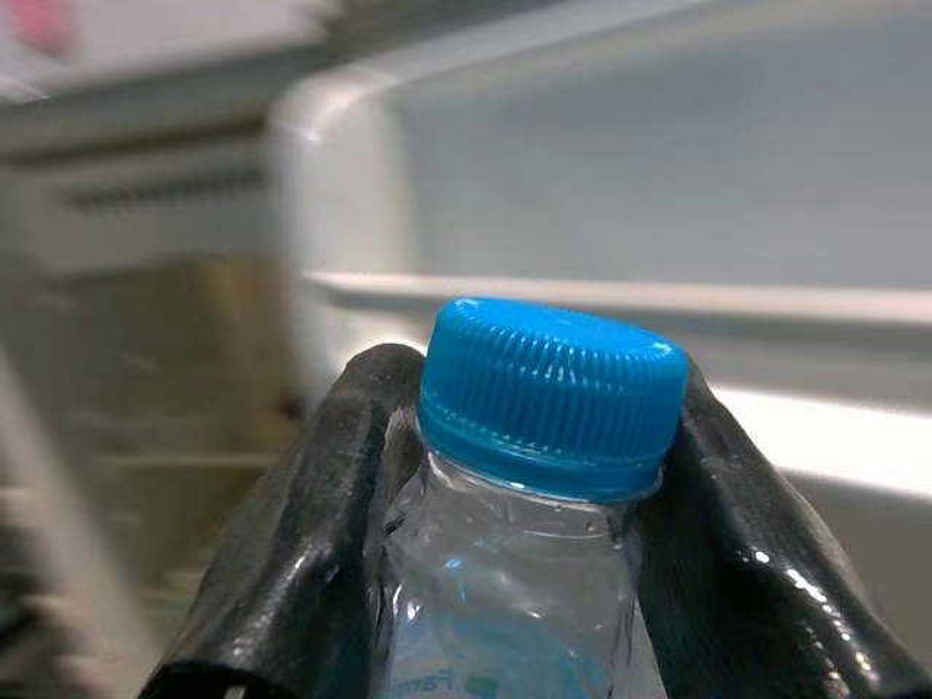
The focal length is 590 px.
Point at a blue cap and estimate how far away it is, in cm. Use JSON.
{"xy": [551, 392], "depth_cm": 6.2}
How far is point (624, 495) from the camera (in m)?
0.065
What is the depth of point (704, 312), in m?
0.161
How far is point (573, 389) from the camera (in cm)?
6.2
